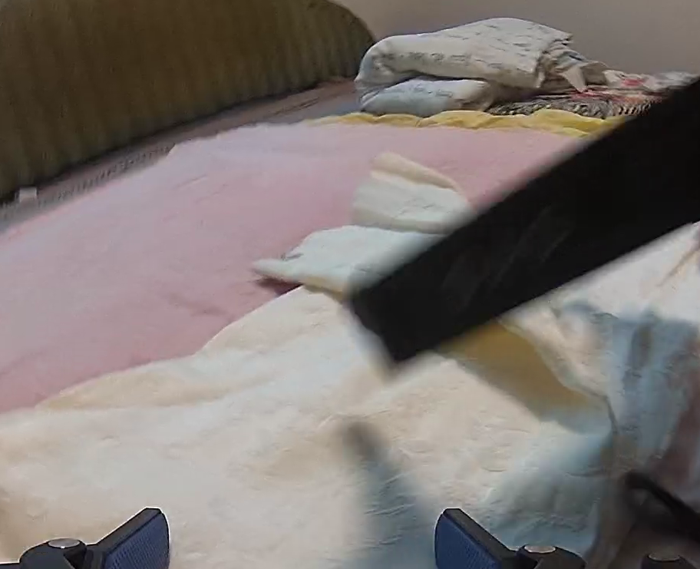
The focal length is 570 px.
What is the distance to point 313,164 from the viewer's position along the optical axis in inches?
22.81

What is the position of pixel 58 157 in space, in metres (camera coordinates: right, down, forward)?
(-0.730, -0.350, 1.318)

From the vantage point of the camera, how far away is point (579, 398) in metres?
0.19

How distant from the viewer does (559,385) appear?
19.8cm

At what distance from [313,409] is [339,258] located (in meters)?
0.13

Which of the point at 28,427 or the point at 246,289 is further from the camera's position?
the point at 246,289

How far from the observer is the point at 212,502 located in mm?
168

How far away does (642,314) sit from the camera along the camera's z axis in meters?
0.23

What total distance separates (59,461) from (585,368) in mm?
193

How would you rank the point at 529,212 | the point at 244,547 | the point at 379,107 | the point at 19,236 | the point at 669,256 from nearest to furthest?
the point at 529,212
the point at 244,547
the point at 669,256
the point at 19,236
the point at 379,107

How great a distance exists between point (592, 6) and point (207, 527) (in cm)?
202.8

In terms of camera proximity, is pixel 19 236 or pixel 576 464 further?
pixel 19 236

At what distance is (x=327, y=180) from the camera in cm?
51.0

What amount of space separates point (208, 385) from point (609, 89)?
3.572ft

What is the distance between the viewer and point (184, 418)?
204 mm

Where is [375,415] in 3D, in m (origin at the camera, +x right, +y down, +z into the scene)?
(0.009, 0.046, 0.200)

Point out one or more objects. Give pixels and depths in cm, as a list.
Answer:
- pink bedspread (72, 284): 39.2 cm

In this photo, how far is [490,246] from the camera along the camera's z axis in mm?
103
